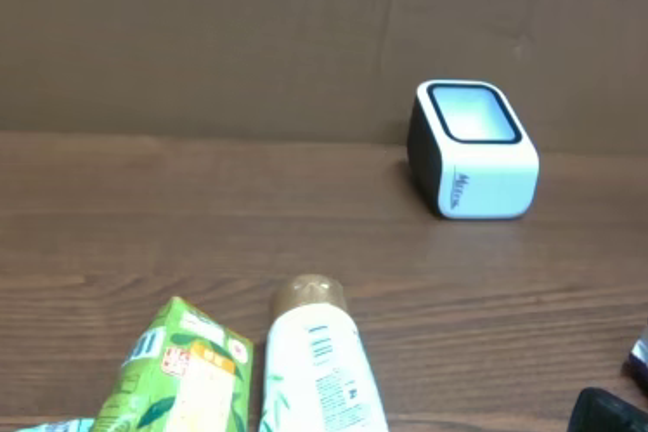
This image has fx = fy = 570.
Find the distance between the small white box-shaped scanner @ [470, 148] and the camera. (Unit: cm) -> About 47.9 cm
How broad is the small white box-shaped scanner @ [470, 148], in cm? -> About 11.0 cm
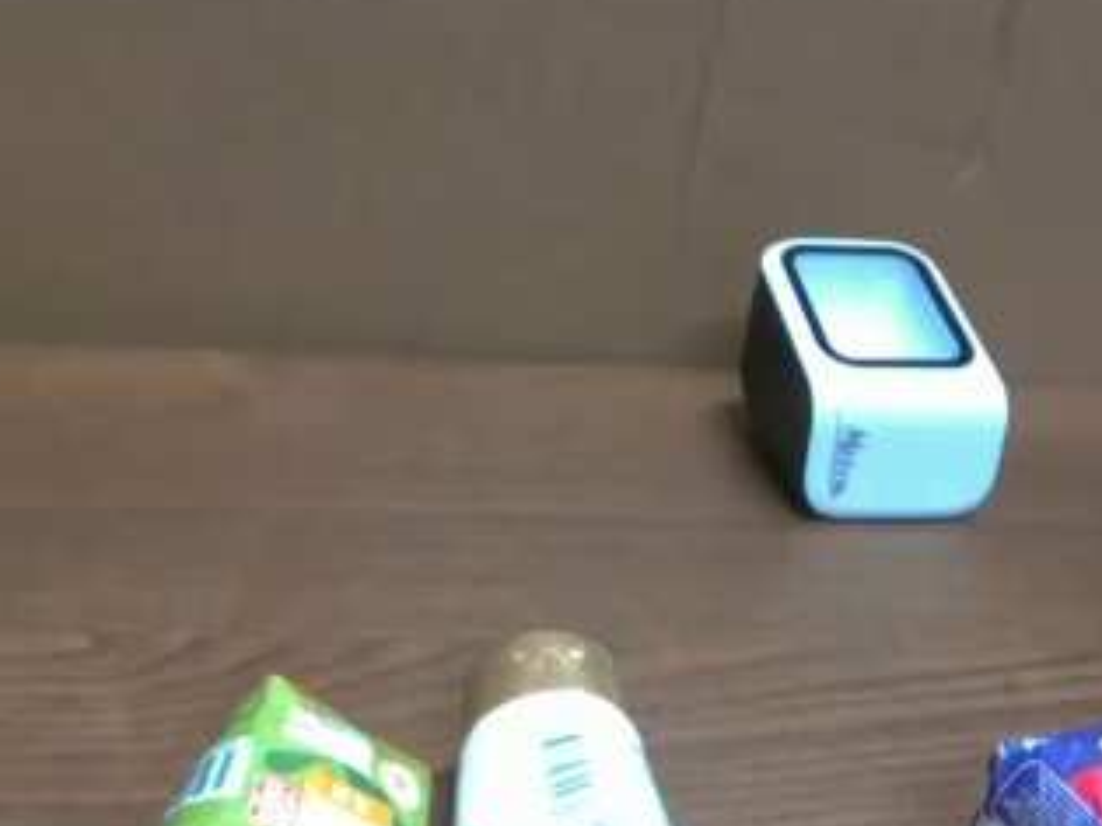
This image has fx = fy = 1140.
Find the distance between the small white box-shaped scanner @ [869, 376] and the camera. (Unit: cm) -> About 47.9 cm
